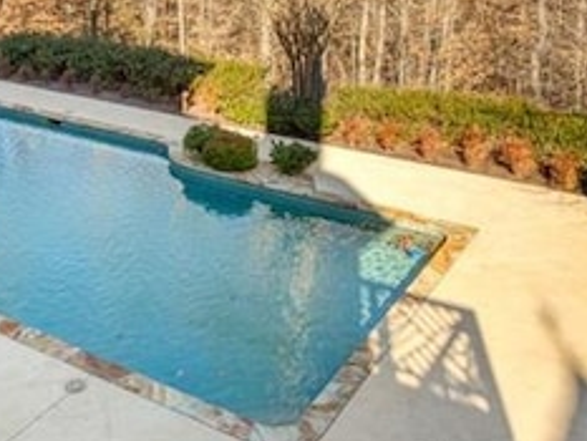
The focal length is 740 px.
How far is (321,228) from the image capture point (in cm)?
919

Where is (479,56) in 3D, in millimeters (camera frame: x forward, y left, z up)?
(18572, -4400, 4069)

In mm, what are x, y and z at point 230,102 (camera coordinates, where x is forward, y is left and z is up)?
(11946, 1062, 1958)

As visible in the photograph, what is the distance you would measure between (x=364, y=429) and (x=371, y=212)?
3.96m

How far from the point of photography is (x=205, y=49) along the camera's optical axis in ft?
64.0

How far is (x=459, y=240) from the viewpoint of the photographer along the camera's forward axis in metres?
8.44

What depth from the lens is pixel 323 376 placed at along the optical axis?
650cm

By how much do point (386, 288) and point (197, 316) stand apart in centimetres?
195

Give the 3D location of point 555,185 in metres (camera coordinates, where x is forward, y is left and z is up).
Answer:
(10.01, -3.19, 0.52)

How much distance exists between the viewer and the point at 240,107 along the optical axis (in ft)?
38.8

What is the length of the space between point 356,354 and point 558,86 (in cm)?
1114

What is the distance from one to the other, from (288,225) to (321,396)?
3.67 m

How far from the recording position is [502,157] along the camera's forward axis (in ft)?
33.7

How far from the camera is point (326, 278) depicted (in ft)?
26.4

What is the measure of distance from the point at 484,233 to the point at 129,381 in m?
4.57

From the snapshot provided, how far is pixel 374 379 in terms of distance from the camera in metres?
6.08

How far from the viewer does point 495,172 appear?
34.1 feet
